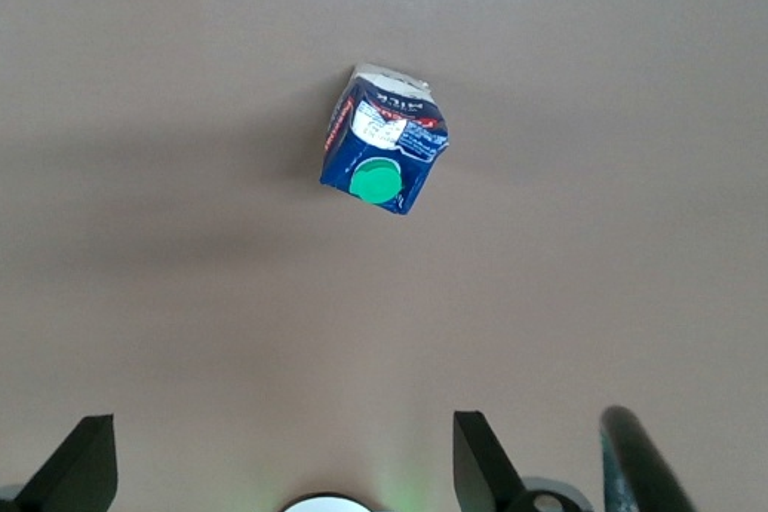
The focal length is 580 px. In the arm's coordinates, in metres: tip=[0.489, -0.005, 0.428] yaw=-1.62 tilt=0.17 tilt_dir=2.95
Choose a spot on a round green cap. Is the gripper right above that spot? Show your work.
Round green cap: at (375, 180)
Where the gripper would land: (317, 153)
Error right in the image ≈ 0.043 m
Error up in the image ≈ 0.018 m (measured in the arm's xy plane; from this camera angle, the point appears below the landing spot)
Image right, in the arm's axes = (cos(yaw), sin(yaw)) = (cos(-1.62), sin(-1.62)) = (-0.049, -0.999)
Image up, in the arm's axes = (-sin(yaw), cos(yaw)) = (0.999, -0.049)
Move = error right * image right + error up * image up = 0.043 * (-0.049, -0.999) + 0.018 * (0.999, -0.049) = (0.016, -0.044) m
New position = tip + move = (0.489, -0.005) + (0.016, -0.044) = (0.505, -0.049) m
Length of the move = sqrt(0.016^2 + (-0.044)^2) = 0.047 m
Lined up (within 0.02 m)? 0.047 >= 0.02, so no
